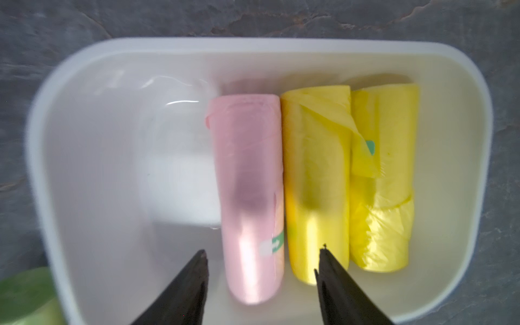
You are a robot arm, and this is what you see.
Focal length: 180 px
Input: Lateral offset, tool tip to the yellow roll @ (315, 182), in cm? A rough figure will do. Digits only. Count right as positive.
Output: +3
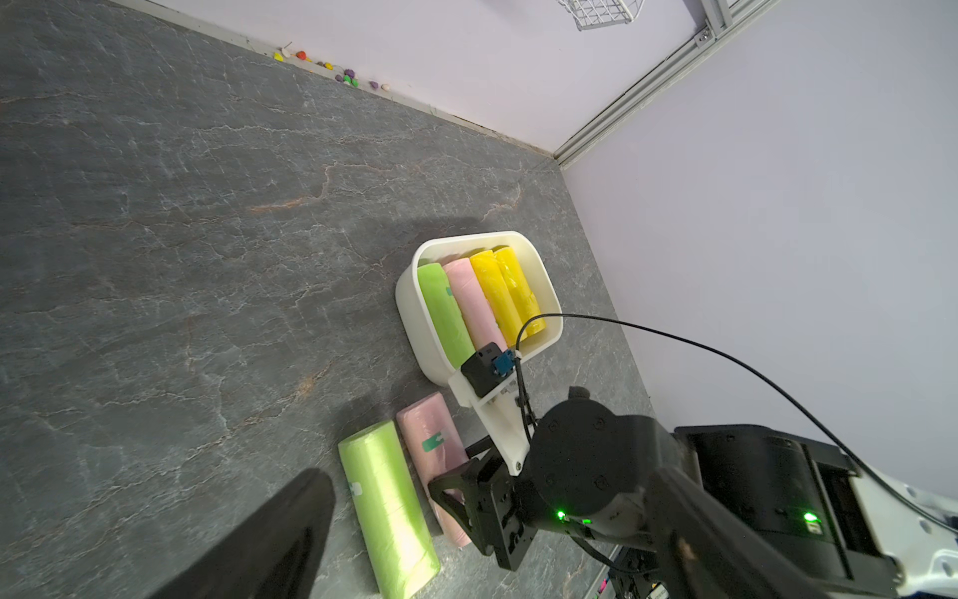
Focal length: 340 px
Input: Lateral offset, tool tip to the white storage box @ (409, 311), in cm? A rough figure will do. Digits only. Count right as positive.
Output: -8
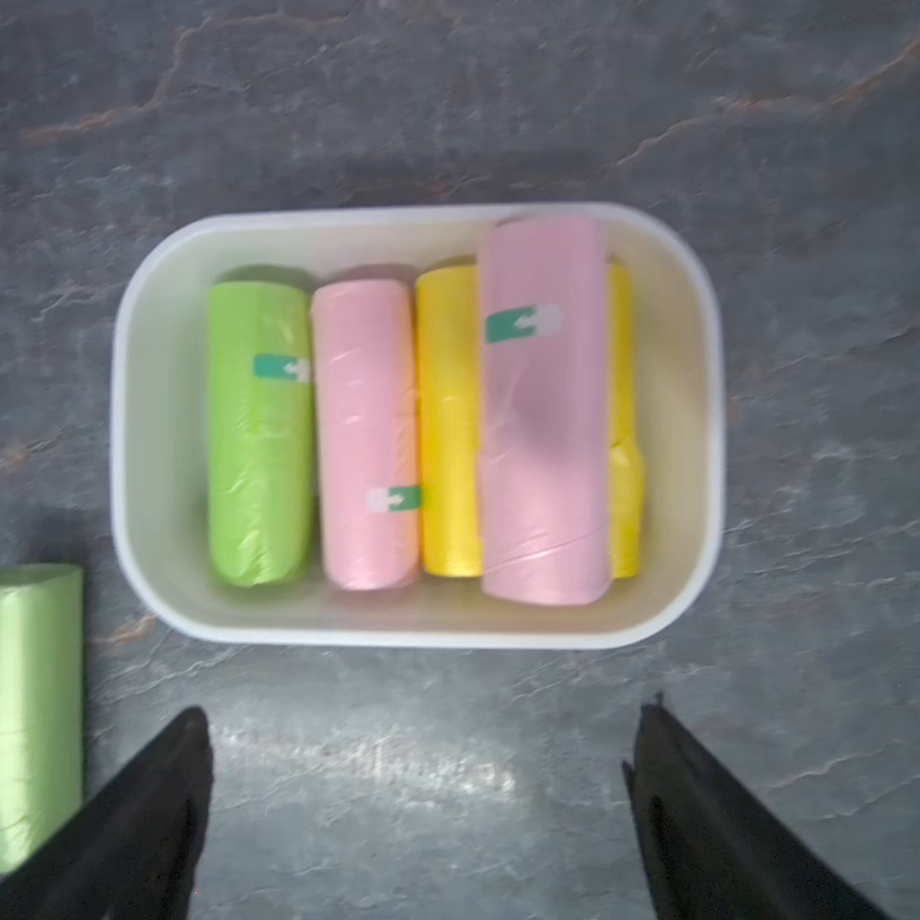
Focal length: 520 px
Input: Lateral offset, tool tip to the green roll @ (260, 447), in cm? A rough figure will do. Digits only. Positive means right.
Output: -7
